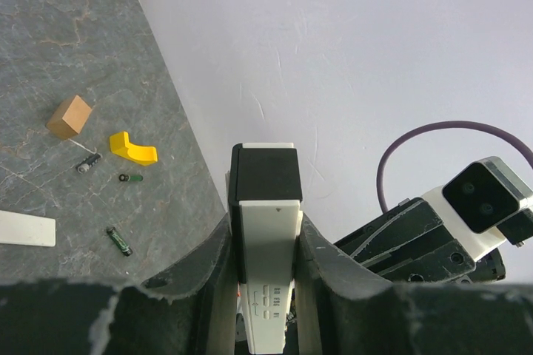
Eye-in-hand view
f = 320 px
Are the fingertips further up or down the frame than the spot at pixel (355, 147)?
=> The fingertips are further down in the frame.
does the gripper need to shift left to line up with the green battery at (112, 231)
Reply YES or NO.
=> YES
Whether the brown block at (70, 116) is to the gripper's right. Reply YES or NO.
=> NO
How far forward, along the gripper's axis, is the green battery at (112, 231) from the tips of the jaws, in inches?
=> Looks like 4.8 inches.
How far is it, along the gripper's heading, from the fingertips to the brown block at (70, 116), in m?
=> Approx. 0.205 meters.
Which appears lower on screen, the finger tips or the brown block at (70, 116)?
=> In the camera image, the finger tips appear lower than the brown block at (70, 116).
